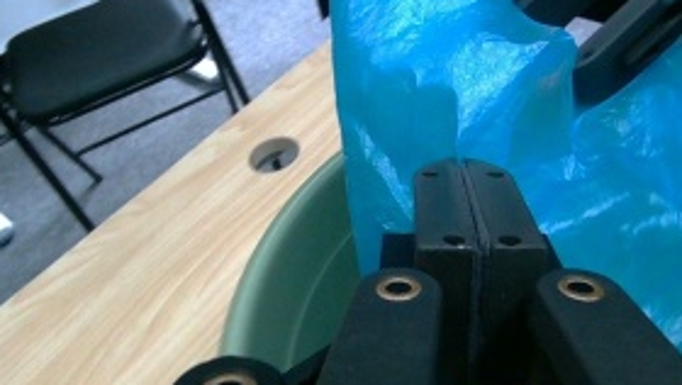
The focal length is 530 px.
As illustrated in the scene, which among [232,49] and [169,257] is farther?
[232,49]

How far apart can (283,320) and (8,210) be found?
1.642 m

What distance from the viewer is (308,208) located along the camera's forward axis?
7.68 inches

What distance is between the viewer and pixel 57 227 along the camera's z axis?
1472 mm

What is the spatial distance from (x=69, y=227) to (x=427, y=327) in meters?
1.566

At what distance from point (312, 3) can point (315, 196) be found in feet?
6.489

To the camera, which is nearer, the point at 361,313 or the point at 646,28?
the point at 361,313

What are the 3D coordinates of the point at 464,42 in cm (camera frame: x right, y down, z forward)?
(3.3, -4.0, 13.9)

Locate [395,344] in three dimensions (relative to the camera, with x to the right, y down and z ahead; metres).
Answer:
(0.006, 0.018, 0.061)

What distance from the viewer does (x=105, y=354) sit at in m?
0.410

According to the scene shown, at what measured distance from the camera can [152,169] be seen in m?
1.554

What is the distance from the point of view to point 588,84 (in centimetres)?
17.0

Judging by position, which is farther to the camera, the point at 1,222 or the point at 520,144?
the point at 1,222

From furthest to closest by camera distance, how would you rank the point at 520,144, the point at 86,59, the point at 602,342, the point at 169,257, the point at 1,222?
the point at 1,222 → the point at 86,59 → the point at 169,257 → the point at 520,144 → the point at 602,342

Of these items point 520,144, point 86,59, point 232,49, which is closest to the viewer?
point 520,144

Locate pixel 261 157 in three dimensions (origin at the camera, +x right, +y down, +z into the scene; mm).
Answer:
(-75, -34, 527)

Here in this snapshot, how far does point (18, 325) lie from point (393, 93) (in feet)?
1.417

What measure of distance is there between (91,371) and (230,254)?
12.5 cm

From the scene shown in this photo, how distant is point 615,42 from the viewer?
164 millimetres

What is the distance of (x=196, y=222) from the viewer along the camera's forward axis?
0.484 m

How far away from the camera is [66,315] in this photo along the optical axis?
445mm

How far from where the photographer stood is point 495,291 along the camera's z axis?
78 mm
